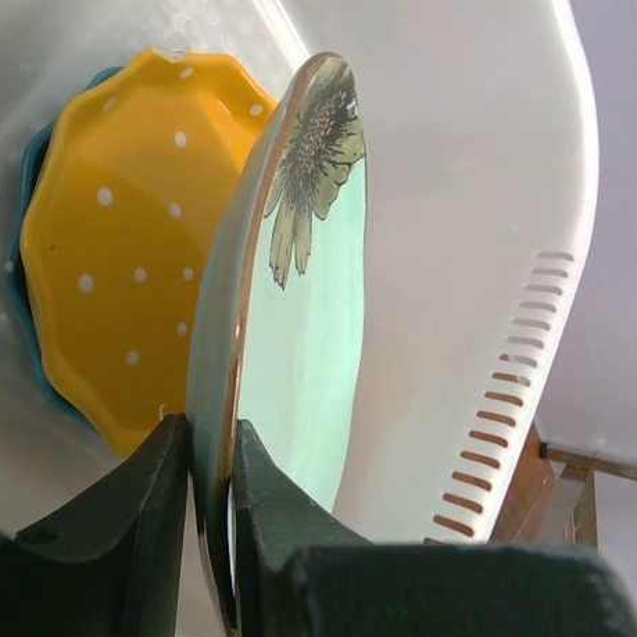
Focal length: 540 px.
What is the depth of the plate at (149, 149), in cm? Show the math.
Actual size ≈ 15.7 cm
Edges: (76, 407), (182, 54)
Size in the image = √((182 - 76)² + (407 - 54)²) = 369 px
Distance from the camera = focal length · actual size / size in the image = 540 · 15.7 / 369 = 23.0 cm
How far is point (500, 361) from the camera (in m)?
0.283
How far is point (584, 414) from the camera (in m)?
0.651
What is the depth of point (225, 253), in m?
0.129
